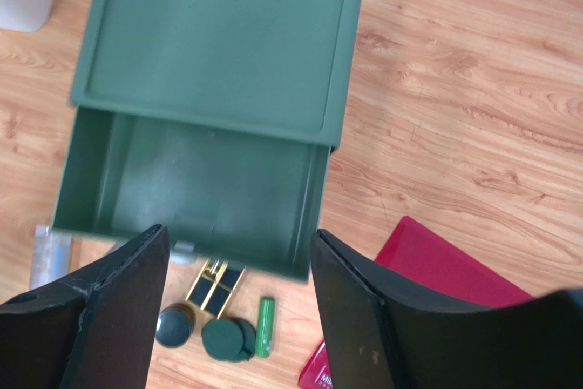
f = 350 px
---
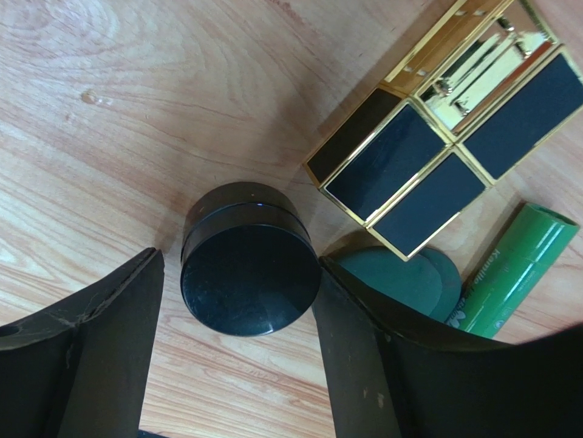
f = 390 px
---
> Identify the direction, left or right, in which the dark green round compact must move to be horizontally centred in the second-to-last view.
right
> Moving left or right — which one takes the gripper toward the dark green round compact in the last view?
right
